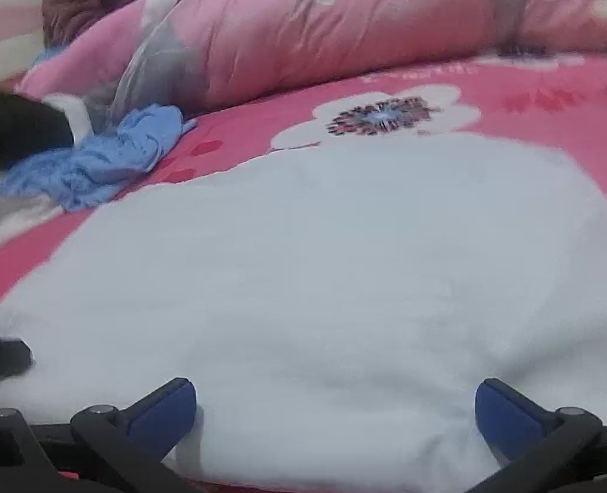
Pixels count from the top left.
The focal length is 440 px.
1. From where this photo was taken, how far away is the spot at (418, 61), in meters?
Looks like 0.728 meters.
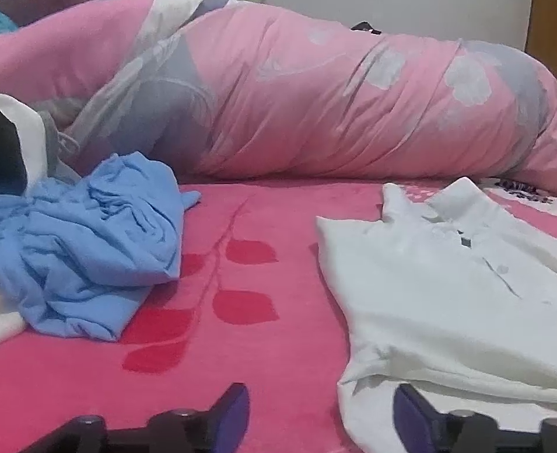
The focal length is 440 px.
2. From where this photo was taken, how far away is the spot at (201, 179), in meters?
Looks like 0.552 meters.
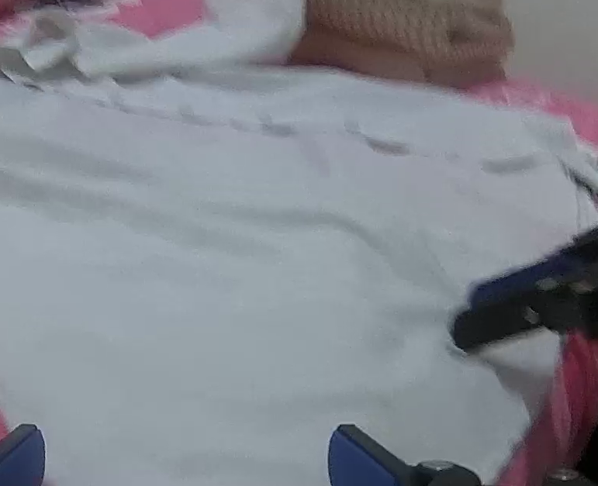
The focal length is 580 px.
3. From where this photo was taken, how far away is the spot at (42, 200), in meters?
Looks like 0.292 meters.
